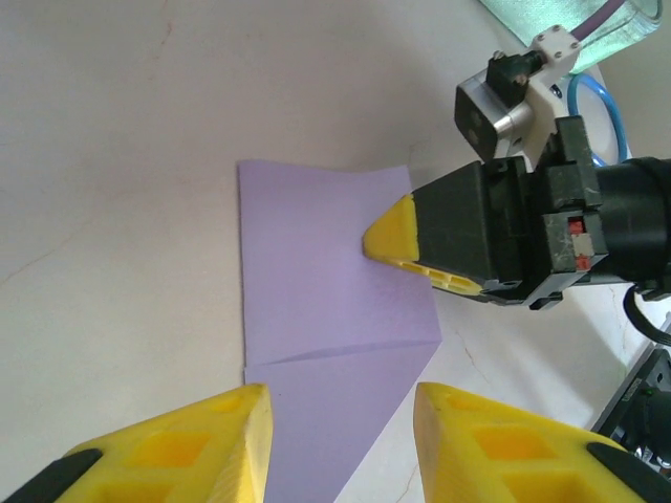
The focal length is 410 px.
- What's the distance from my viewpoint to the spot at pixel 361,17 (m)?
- 0.286 m
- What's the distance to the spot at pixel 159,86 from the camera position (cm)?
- 19.4 cm
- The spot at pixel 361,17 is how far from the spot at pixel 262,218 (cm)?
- 17.4 cm
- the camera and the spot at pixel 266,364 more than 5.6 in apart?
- Yes
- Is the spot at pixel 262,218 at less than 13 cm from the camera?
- No
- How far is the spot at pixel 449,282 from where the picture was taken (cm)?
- 20.3 cm
